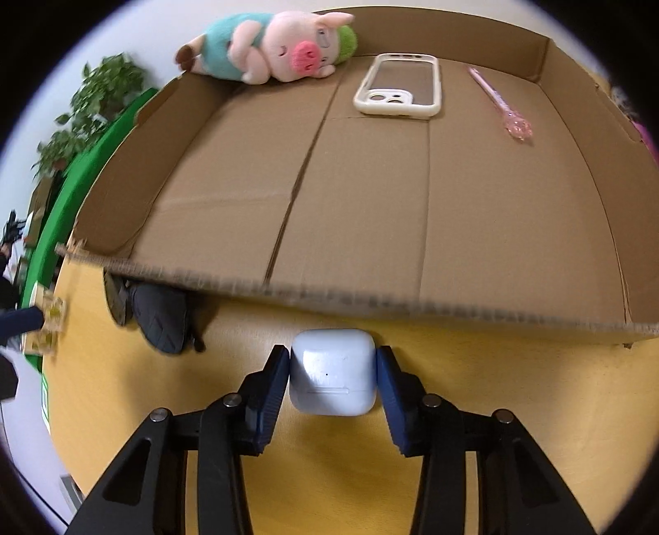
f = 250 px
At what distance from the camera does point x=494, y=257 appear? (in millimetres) 120 millimetres.
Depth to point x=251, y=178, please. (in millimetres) 178 millimetres.
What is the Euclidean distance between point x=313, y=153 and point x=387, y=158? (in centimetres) 5.6 centimetres.
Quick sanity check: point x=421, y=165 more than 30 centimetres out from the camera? No.
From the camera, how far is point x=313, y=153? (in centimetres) 17.3 centimetres.
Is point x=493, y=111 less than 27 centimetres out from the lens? Yes.
